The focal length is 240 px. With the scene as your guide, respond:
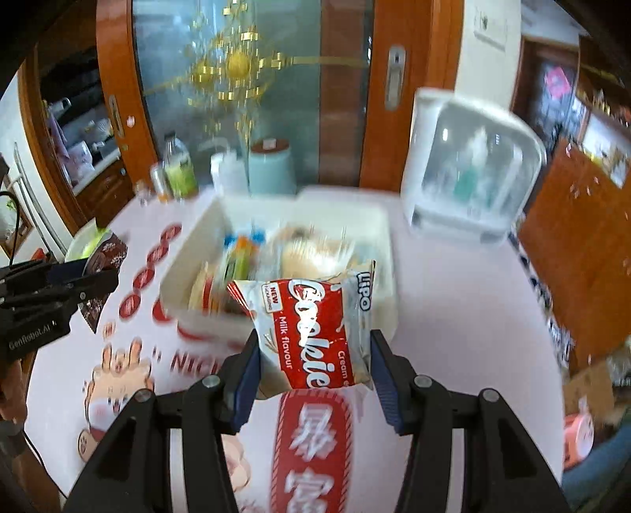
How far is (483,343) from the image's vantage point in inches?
12.57

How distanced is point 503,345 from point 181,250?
1.826 ft

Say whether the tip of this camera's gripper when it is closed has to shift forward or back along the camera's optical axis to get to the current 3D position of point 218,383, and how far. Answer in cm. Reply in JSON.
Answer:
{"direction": "back", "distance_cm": 5.8}

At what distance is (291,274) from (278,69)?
0.463m

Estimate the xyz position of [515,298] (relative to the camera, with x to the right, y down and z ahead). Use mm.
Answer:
(416, 56, 373)

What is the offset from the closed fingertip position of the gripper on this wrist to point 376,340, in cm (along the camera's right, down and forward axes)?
(2.5, -0.6, -2.8)

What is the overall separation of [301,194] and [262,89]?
0.932ft

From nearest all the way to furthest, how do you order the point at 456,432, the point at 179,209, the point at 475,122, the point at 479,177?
the point at 456,432, the point at 475,122, the point at 479,177, the point at 179,209

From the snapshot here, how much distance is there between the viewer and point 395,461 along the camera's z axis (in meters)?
0.220

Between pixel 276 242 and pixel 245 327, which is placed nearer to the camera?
pixel 245 327

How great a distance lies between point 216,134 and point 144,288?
43.3 centimetres

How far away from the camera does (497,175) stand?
334mm

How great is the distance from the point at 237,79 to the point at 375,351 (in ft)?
1.978

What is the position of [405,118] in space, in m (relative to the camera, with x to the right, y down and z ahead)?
(0.202, -0.347, 0.439)

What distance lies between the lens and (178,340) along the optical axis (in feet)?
1.061

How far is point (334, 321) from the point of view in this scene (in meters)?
0.106

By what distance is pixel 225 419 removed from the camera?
0.059m

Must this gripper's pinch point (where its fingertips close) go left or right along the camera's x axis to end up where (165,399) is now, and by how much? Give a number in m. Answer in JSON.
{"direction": "left", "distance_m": 0.053}

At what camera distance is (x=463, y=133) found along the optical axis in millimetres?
319

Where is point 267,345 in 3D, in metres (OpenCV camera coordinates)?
(-0.022, 0.034, 0.105)

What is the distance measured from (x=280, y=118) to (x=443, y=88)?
0.387m

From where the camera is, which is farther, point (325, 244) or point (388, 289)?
point (325, 244)

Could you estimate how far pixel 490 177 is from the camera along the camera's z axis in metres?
0.347

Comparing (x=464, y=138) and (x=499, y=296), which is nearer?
(x=464, y=138)

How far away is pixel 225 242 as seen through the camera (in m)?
0.437

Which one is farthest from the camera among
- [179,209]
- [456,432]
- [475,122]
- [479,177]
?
[179,209]

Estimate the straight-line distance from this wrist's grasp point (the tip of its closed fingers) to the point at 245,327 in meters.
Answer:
0.160
